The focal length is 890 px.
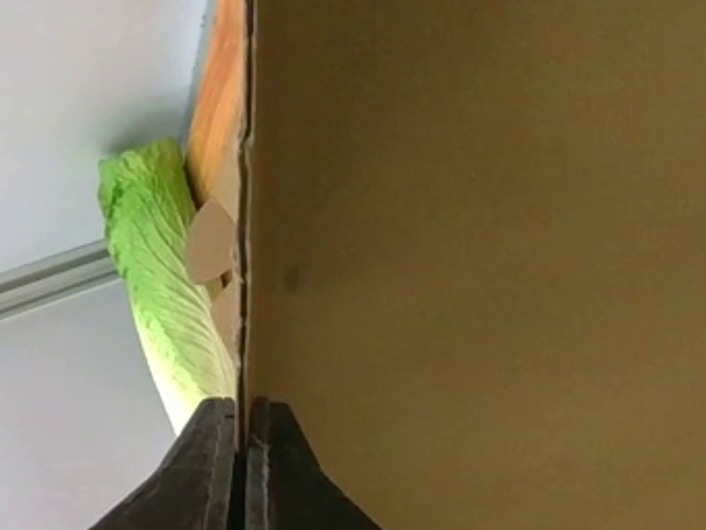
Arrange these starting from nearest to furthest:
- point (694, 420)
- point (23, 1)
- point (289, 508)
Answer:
point (289, 508), point (694, 420), point (23, 1)

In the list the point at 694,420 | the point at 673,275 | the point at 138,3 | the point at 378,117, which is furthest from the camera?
the point at 138,3

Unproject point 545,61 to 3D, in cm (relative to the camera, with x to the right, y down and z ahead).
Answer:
(3.2, -3.5, 16.0)

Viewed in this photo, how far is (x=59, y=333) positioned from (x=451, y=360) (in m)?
0.679

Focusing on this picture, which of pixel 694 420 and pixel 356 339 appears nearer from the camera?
pixel 356 339

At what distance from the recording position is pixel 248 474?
10.8 cm

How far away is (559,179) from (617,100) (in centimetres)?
1.7

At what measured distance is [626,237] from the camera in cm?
19.4

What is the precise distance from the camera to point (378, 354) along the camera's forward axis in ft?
0.560

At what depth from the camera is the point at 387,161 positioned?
0.497ft

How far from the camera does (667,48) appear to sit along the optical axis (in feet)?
0.572

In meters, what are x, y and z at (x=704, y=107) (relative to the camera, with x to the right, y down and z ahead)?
(0.069, -0.031, 0.188)

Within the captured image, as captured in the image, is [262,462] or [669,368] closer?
[262,462]

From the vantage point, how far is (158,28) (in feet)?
2.079

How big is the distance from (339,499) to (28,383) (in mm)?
728

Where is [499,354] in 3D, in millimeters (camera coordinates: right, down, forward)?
(30, 19, 190)

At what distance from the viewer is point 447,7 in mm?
144

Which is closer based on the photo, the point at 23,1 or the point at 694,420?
the point at 694,420

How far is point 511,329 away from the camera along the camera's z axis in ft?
0.617

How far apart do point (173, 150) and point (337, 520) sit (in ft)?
2.098

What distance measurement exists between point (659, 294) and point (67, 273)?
693 mm

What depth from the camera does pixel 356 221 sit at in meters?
0.154
